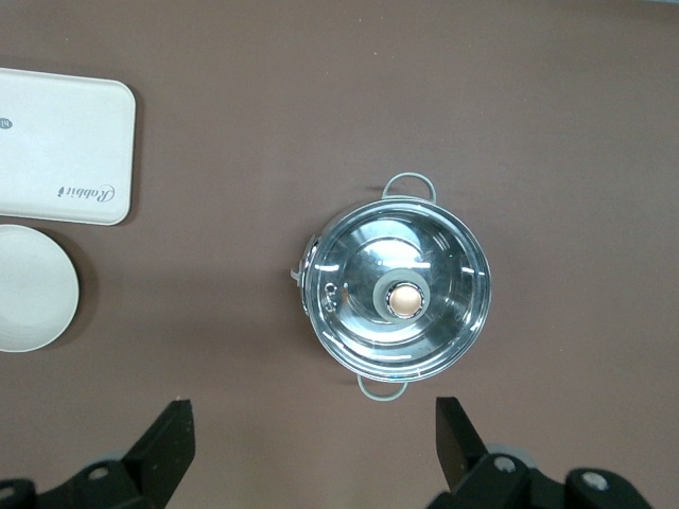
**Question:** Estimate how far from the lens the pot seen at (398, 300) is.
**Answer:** The pot seen at (398, 300) lies at roughly 48.7 cm from the camera.

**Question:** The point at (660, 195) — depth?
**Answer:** Along the camera's viewing axis, the point at (660, 195) is 66.5 cm out.

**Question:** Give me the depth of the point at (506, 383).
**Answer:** The point at (506, 383) appears at a camera distance of 68.3 cm.

